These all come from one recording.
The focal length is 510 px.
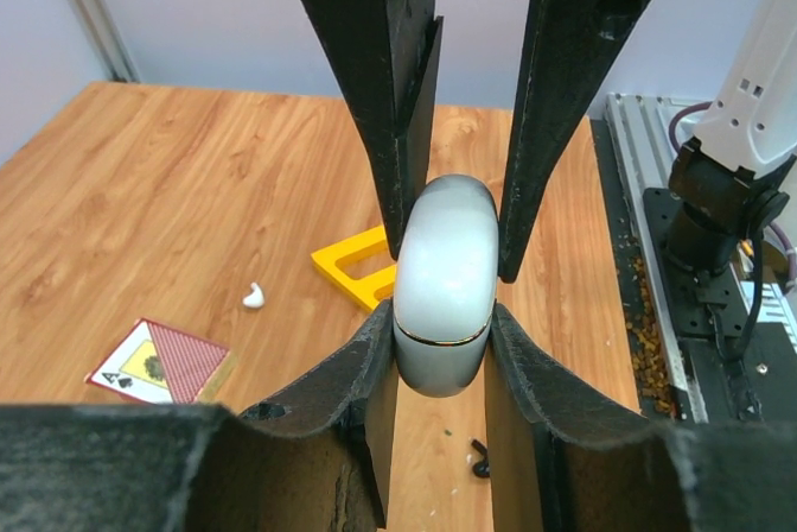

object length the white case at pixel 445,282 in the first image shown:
0.054 meters
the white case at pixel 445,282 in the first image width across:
0.022 meters
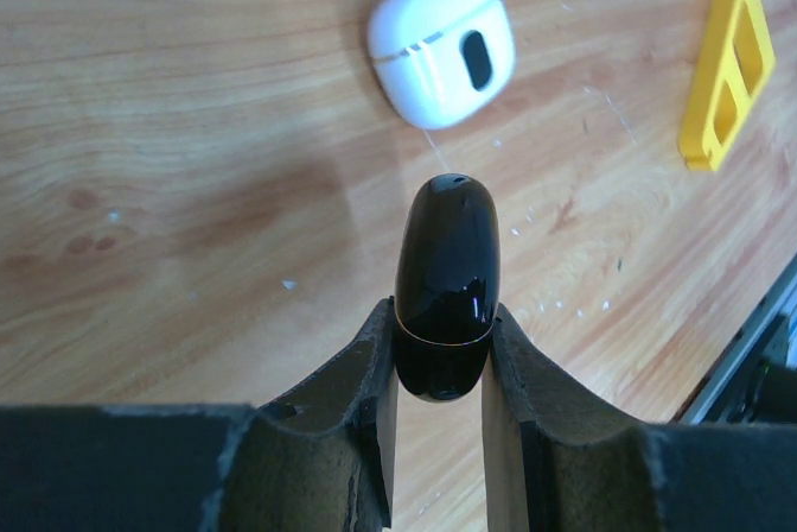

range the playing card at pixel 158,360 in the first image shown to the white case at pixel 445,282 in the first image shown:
0.392 meters
